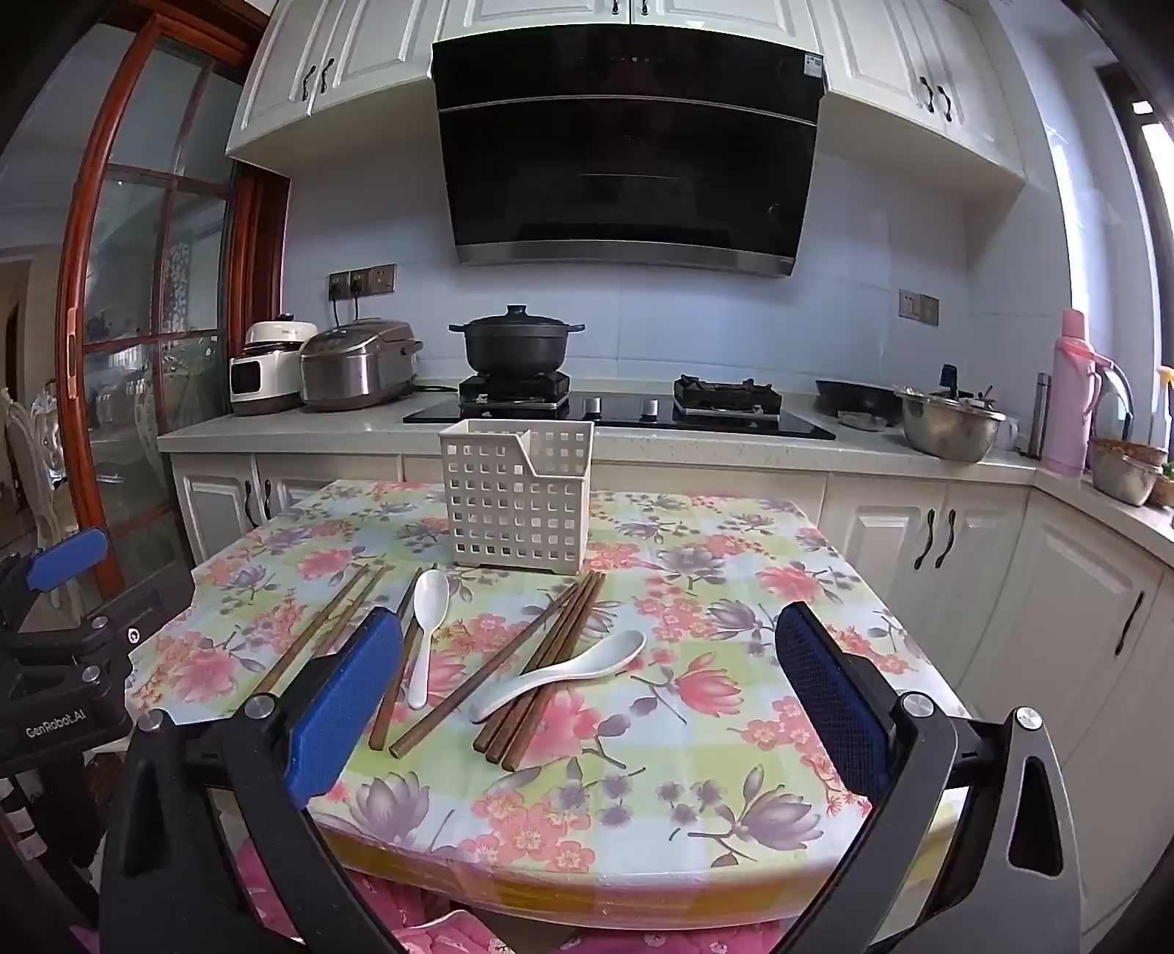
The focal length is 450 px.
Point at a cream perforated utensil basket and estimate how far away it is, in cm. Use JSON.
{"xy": [515, 478], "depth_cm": 43.9}
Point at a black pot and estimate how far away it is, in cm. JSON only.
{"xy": [511, 346], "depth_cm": 88.5}
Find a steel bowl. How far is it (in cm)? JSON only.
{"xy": [947, 428], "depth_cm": 63.7}
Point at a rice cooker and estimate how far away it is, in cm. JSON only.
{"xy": [266, 376], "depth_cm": 93.8}
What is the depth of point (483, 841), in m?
0.182
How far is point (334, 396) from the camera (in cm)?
92.5
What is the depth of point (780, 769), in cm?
22.7
